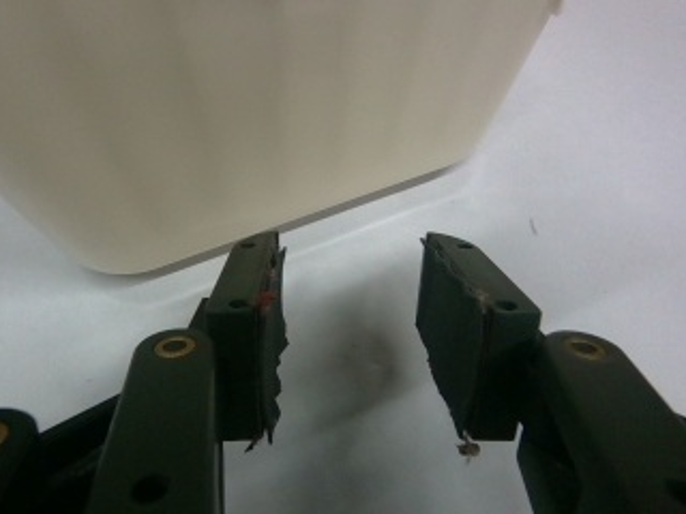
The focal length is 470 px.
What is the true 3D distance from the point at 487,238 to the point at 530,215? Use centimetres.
1.7 cm
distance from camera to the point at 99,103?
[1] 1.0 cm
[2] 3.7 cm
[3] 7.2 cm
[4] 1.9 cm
[3]
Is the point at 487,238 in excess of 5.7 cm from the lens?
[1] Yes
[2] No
[1]
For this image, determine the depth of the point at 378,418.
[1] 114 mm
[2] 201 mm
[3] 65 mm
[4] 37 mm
[1]
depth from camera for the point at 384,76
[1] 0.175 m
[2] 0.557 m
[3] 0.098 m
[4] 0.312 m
[3]
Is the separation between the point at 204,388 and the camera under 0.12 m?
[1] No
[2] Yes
[2]
